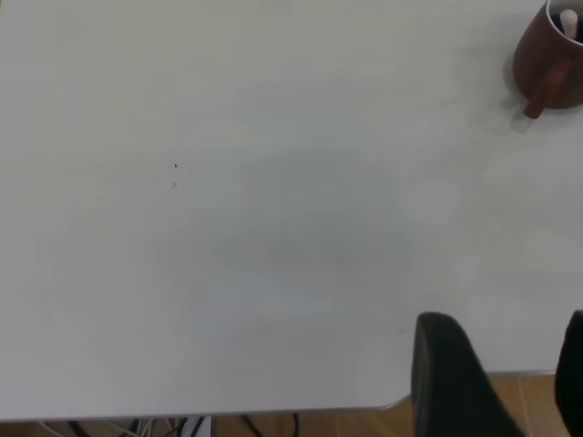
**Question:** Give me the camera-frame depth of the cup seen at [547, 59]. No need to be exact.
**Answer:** ~52 cm.

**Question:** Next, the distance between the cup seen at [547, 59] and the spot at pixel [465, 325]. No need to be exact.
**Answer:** ~26 cm.

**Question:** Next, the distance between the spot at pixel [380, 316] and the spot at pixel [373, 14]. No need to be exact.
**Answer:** ~35 cm.

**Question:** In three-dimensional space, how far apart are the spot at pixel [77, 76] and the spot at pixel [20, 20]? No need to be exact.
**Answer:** ~11 cm.

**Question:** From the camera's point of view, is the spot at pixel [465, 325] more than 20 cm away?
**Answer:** Yep.

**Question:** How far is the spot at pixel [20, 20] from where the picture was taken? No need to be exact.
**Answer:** ~63 cm.

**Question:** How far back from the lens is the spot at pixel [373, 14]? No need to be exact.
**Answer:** ~62 cm.

